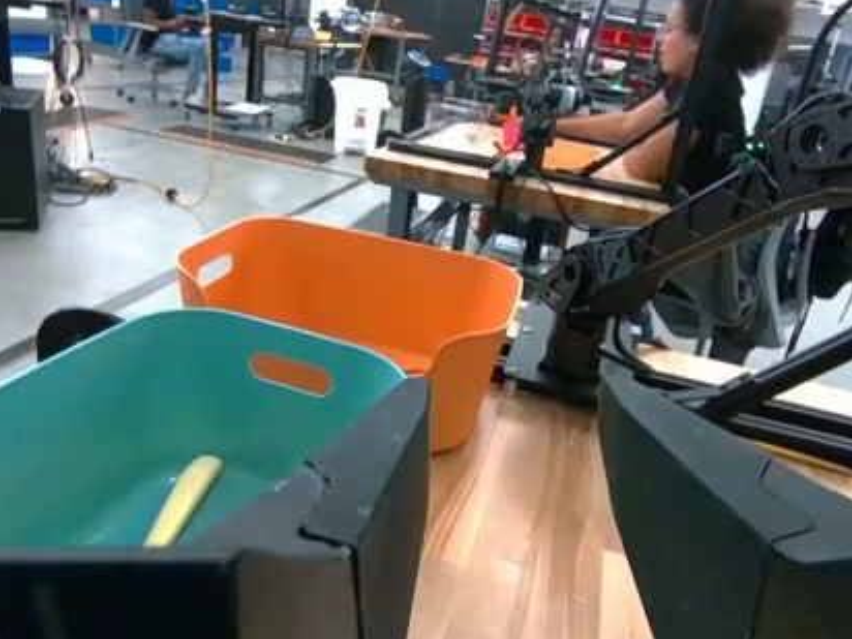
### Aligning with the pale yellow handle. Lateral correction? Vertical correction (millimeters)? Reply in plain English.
188 mm to the left and 213 mm down in the gripper's own frame.

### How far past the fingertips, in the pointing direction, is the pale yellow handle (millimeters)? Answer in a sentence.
I'd say 281 mm.

